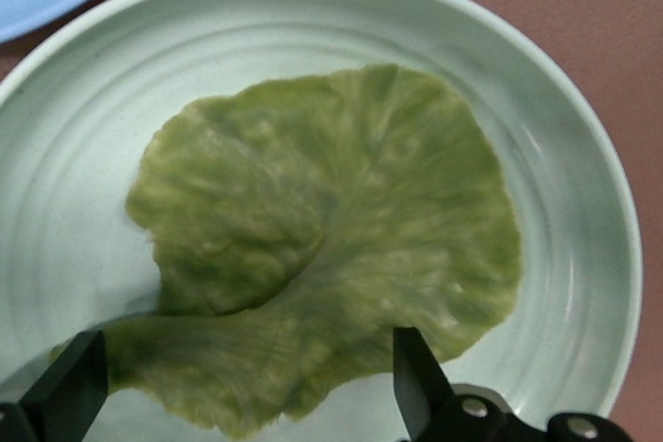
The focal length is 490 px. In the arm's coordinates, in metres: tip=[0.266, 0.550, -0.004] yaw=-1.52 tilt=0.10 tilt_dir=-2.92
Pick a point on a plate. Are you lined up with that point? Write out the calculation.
Plate: at (34, 255)
Spot straight below the gripper: (251, 335)
Offset right in the image ≈ -0.062 m
Offset up in the image ≈ 0.035 m
Image right, in the arm's axes = (cos(yaw), sin(yaw)) = (cos(-1.52), sin(-1.52)) = (0.051, -0.999)
Image up, in the arm's axes = (-sin(yaw), cos(yaw)) = (0.999, 0.051)
Move = offset right × image right + offset up × image up = -0.062 × (0.051, -0.999) + 0.035 × (0.999, 0.051) = (0.032, 0.064) m
Target = tip + move = (0.266, 0.550) + (0.032, 0.064) = (0.298, 0.614) m
Length of the move = √(0.032² + 0.064²) = 0.072 m
Lined up (within 0.02 m)? 0.072 ≥ 0.02, so no
